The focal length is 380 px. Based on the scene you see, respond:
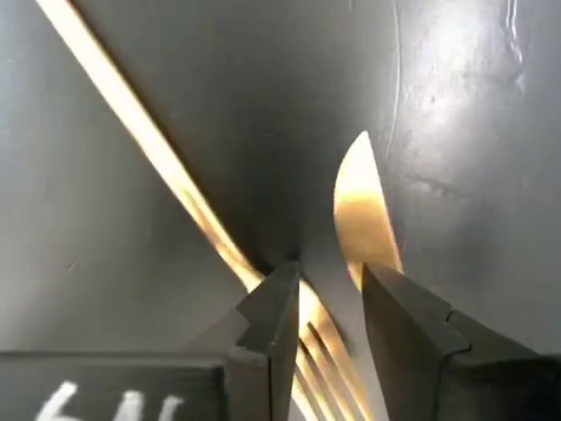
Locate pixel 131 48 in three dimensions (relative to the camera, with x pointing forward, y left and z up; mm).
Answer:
(104, 40, 44)

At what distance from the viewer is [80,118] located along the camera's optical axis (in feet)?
0.359

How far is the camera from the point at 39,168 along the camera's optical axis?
11.4 centimetres

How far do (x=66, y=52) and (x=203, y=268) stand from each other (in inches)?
2.80

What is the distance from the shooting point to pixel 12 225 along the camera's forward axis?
119mm

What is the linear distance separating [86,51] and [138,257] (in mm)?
60

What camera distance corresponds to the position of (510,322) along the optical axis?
4.42 inches

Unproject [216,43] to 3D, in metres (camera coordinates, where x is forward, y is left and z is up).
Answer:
(0.102, 0.017, 0.045)

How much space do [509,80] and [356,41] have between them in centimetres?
4.2

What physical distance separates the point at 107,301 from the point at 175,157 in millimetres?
52

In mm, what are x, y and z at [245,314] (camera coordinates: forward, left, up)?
(70, 6, -19)

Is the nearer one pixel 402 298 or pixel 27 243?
pixel 402 298

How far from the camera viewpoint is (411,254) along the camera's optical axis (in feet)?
0.360

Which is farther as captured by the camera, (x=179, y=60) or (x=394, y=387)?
(x=179, y=60)

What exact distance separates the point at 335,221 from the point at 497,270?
5.1 centimetres

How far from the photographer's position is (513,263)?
0.108 metres

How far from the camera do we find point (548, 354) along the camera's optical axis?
4.39 inches

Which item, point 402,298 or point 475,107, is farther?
point 475,107

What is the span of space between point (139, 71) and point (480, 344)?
0.103m

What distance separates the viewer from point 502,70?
97 mm

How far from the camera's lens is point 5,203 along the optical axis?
0.384 feet
